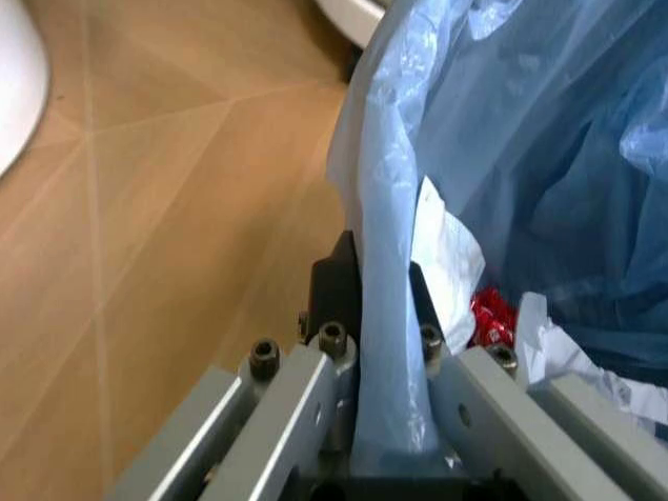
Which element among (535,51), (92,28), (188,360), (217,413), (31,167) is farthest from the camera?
(92,28)

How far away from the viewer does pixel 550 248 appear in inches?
8.95

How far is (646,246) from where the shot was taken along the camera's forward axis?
184 mm

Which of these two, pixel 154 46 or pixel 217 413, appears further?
pixel 154 46

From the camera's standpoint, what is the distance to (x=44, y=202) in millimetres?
427

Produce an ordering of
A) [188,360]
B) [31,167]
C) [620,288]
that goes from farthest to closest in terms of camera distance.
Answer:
[31,167]
[188,360]
[620,288]

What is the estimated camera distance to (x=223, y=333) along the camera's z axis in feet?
1.313

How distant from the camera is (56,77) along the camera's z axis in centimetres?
48.9

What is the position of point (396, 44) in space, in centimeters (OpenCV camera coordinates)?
(1.9, -4.8, 10.6)

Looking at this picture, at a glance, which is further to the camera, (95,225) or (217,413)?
(95,225)

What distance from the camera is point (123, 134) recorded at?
0.473m

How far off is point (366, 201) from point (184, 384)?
35.2 centimetres

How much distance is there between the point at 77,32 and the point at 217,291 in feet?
1.323

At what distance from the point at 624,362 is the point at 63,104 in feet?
2.156

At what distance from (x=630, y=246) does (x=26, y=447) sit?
0.527 metres

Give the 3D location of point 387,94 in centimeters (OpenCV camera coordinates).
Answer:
(1.6, -3.5, 10.3)

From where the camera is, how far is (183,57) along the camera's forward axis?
0.530 meters

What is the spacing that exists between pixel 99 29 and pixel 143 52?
0.078m

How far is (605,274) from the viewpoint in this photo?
208 millimetres

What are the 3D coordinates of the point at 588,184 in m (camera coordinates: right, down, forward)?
(0.146, -0.028, 0.195)

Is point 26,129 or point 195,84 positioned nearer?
point 26,129

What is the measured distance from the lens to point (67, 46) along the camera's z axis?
51.0cm

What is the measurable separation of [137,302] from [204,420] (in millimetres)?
387
